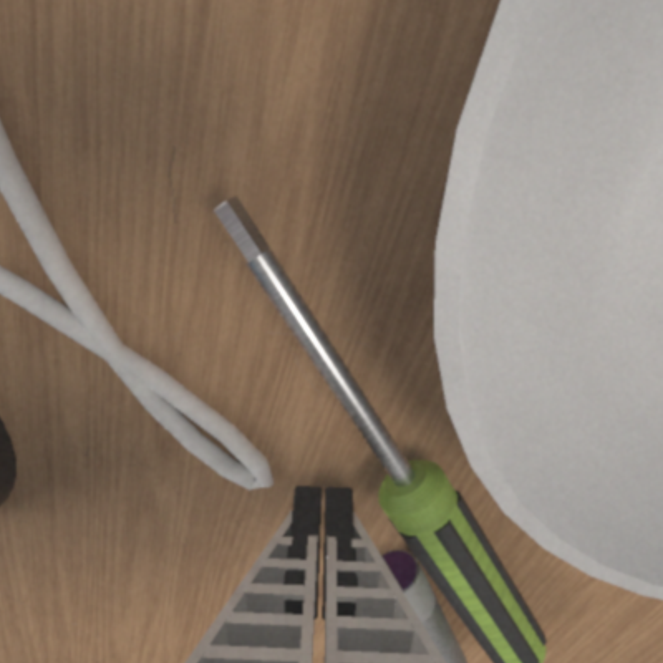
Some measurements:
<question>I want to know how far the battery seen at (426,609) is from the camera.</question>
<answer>Looking through the camera, the battery seen at (426,609) is about 10.3 centimeters away.</answer>
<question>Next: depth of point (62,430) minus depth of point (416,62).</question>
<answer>The additional distance from the camera to point (62,430), beyond point (416,62), is 2.7 centimeters.</answer>
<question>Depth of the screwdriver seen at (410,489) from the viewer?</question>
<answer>The screwdriver seen at (410,489) appears at a camera distance of 8.7 centimeters.</answer>
